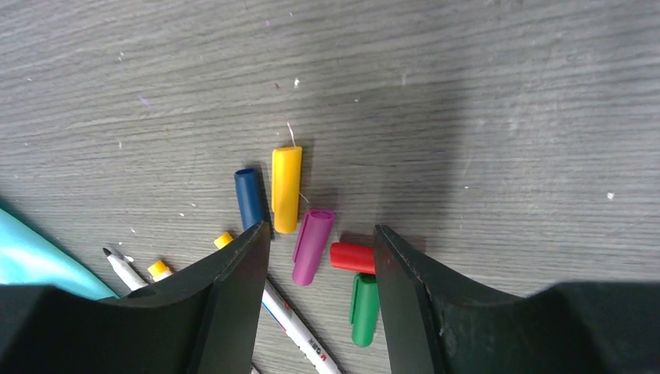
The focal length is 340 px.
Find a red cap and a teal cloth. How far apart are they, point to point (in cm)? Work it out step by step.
Red cap: pixel (351, 257), depth ≈ 15.2 cm
Teal cloth: pixel (35, 264), depth ≈ 23.0 cm
Difference in the image plane ≈ 21.3 cm
Depth difference = 23.0 − 15.2 = 7.8 cm
Straight-line distance = √(difference in the image plane² + depth difference²) = √(21.3² + 7.8²) = 22.7 cm
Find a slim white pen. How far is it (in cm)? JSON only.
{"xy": [278, 308], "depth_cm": 18.0}
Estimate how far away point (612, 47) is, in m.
0.104
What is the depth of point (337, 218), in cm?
15.8
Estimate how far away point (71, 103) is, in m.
0.186
